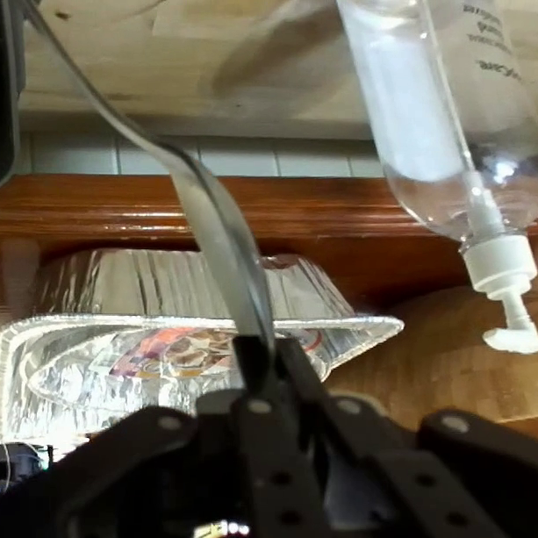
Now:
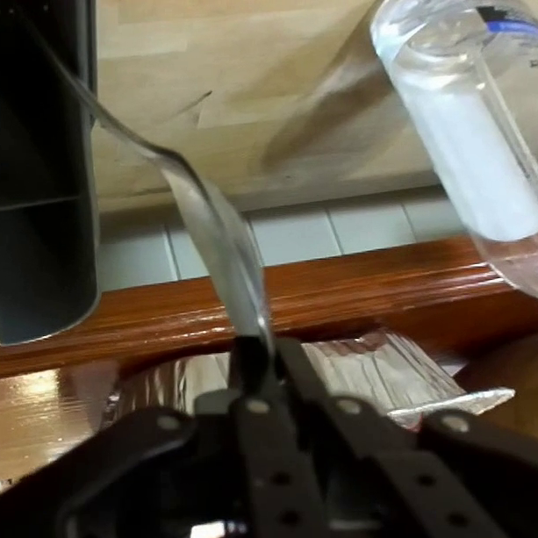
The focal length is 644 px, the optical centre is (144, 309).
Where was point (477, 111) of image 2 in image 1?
[416, 59]
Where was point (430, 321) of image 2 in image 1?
[345, 257]
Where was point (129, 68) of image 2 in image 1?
out of view
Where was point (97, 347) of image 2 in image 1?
[19, 225]
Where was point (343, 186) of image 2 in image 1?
[291, 125]
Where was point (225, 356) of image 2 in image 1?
[142, 253]
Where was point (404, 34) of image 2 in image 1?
out of view
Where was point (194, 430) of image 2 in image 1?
on the gripper
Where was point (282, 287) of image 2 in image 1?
hidden
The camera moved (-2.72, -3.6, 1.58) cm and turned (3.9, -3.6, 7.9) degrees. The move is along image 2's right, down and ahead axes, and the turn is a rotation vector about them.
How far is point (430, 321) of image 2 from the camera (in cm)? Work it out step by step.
In image 1: (345, 257)
Lens distortion: small
With the camera's turn undone = (345, 257) rotated by (-3.9, 3.6, -7.9) degrees = (383, 270)
Parallax in y = 270 - 321 = -51 px
Pixels from centre = 270 - 309 = -39 px
Depth = (focal length × move down - pixels from centre × move ahead) / parallax = (644 × (-3.6) - (-39) × 1.58) / (-51) = (-2318.4 - (-61.62)) / (-51) = -2256.78 / (-51) = 44.3 cm
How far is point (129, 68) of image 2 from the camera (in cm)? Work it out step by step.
In image 1: out of view, so can't triangulate
Depth ≈ 38.5 cm
